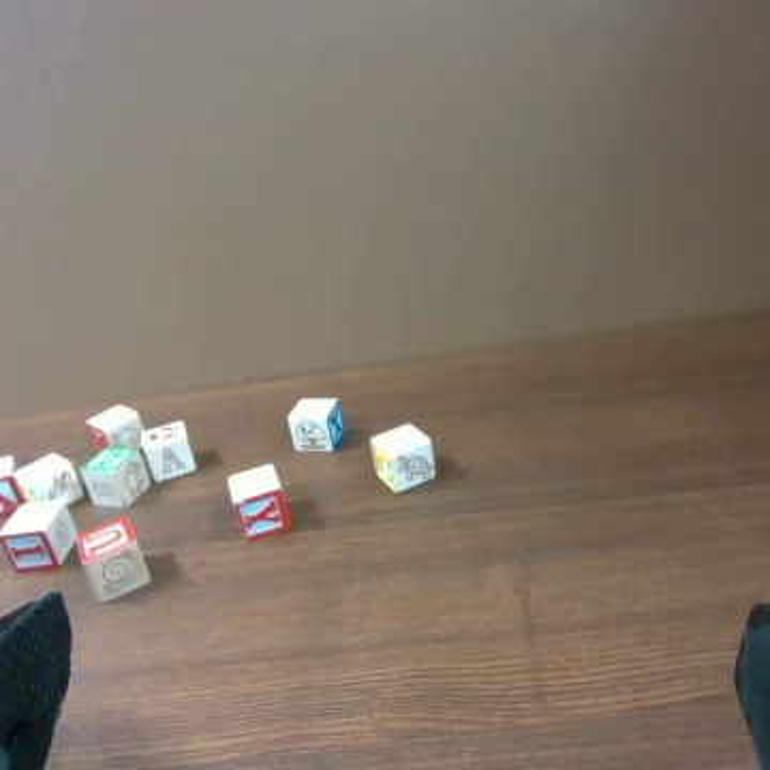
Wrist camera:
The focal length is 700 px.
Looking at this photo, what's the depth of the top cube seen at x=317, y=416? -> 505 millimeters.
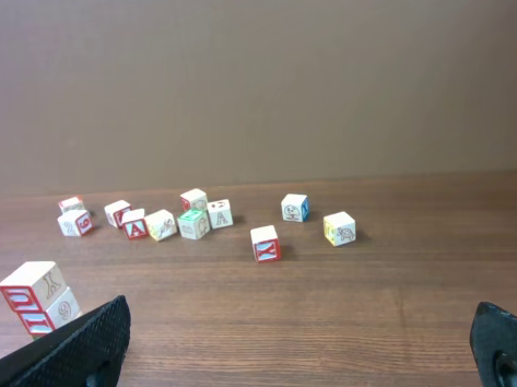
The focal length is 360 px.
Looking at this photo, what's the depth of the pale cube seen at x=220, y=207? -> 512 millimeters.
